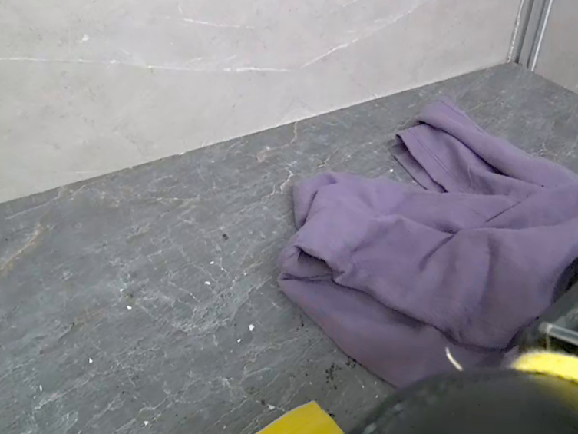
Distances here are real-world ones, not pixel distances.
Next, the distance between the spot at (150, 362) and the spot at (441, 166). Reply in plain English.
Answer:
Straight-line distance, the spot at (150, 362) to the spot at (441, 166): 37.8 cm.
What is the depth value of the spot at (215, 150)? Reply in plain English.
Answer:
The spot at (215, 150) appears at a camera distance of 67.3 cm.
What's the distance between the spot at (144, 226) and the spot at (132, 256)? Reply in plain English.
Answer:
The spot at (144, 226) and the spot at (132, 256) are 4.5 cm apart.
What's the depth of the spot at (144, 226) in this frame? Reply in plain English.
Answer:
Seen from the camera, the spot at (144, 226) lies at a depth of 55.8 cm.
